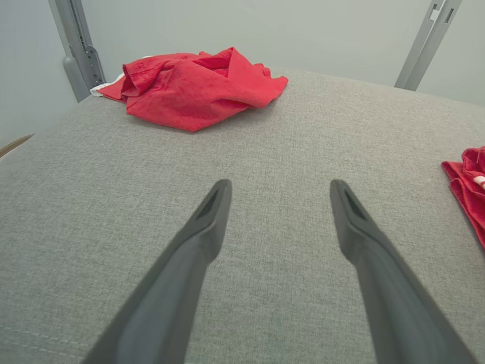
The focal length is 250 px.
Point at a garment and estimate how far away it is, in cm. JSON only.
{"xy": [184, 90], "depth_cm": 23.9}
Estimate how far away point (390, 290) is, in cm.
6.2
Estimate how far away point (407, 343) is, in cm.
5.2
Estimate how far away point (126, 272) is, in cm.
16.4
